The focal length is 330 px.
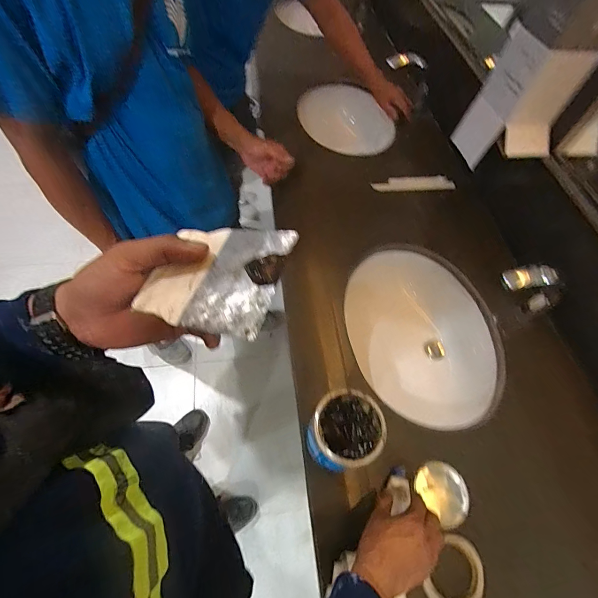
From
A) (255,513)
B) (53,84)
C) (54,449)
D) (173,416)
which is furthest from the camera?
(173,416)

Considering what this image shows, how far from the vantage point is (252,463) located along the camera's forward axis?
130.1cm

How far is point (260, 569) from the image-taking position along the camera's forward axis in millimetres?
1150

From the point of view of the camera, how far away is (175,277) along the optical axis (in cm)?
25.0

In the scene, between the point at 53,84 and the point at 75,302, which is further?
the point at 53,84

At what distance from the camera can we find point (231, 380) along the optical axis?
4.807 ft

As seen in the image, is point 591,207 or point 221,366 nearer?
point 591,207

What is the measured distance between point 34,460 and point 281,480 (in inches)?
42.79

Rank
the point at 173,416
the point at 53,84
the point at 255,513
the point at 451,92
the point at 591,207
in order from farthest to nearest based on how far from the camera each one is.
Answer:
the point at 173,416 → the point at 255,513 → the point at 451,92 → the point at 591,207 → the point at 53,84

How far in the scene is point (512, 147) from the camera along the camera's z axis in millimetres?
715

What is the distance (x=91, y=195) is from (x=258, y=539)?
1233 mm

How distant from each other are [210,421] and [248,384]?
215 mm

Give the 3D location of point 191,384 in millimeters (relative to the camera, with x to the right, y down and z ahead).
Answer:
(-469, 373, 1438)

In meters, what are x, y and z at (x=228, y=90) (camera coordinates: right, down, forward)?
(-0.261, -0.770, 1.219)

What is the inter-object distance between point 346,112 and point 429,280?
0.740 meters

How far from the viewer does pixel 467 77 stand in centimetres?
103.5

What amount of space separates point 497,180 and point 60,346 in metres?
1.028

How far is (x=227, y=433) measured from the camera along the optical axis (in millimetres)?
1350

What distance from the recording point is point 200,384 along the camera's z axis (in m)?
1.447

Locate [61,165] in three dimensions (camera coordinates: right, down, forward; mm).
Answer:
(-492, -276, 683)

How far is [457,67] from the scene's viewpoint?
1.031 metres

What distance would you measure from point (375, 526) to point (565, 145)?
80.9 centimetres
